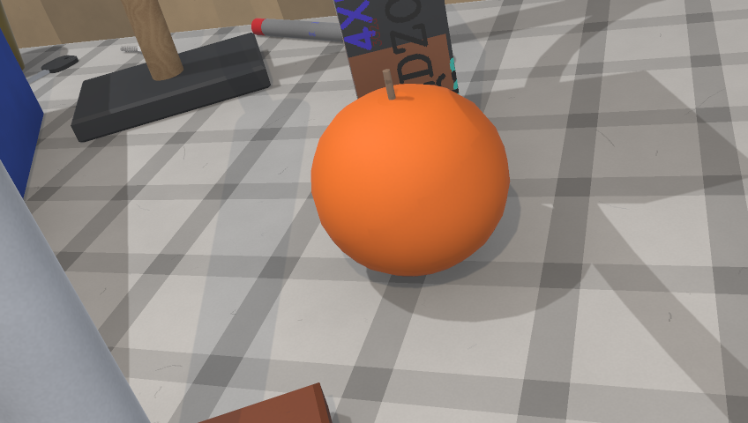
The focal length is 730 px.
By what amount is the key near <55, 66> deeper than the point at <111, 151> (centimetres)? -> Approximately 14.4 cm.
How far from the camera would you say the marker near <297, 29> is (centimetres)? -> It's roughly 49.9 cm from the lens.
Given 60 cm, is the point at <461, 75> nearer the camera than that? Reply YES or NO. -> YES.
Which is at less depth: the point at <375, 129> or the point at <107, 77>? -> It's the point at <375, 129>.
